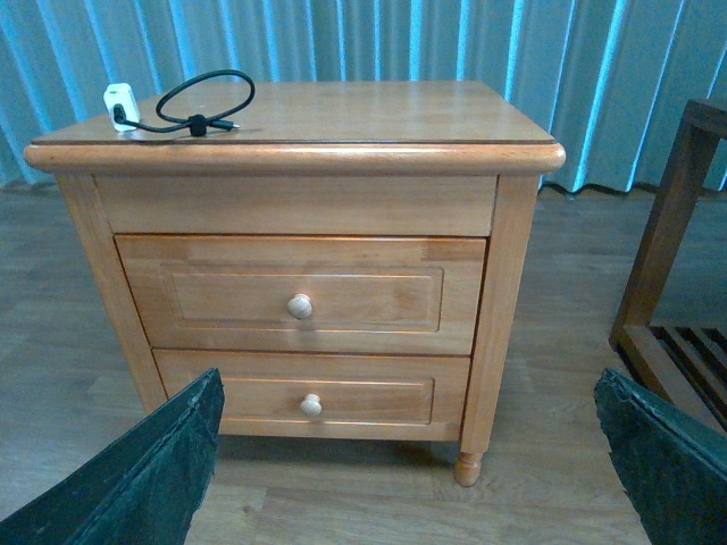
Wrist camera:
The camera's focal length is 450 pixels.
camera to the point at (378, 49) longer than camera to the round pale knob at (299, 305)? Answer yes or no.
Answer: yes
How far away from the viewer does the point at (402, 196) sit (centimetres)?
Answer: That's 41.2 cm.
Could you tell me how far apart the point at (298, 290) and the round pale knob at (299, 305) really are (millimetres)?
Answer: Somewhere around 22 mm.
